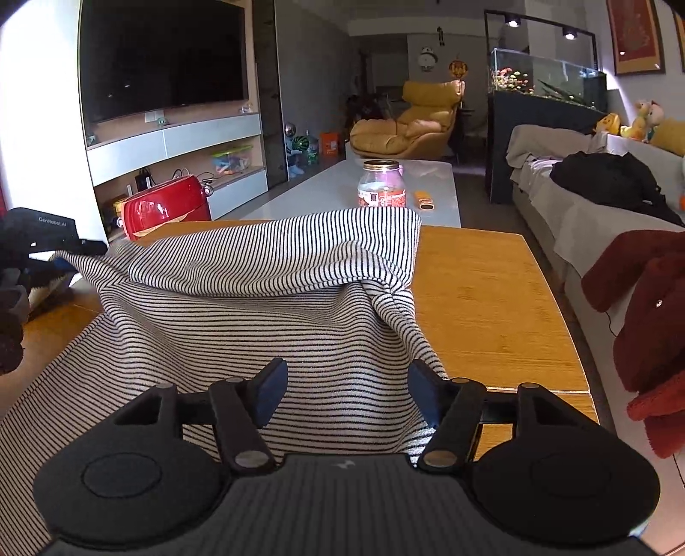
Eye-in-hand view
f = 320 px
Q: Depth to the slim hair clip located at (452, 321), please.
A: I don't see any slim hair clip in this image.
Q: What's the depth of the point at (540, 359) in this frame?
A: 7.6 inches
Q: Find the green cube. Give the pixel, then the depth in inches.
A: I can't answer that: there isn't a green cube in the photo.
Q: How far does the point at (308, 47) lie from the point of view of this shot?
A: 132.6 inches
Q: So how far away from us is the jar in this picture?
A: 28.6 inches
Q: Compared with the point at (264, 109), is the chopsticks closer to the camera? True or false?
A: I can't find the chopsticks in this picture.
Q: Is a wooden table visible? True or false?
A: True
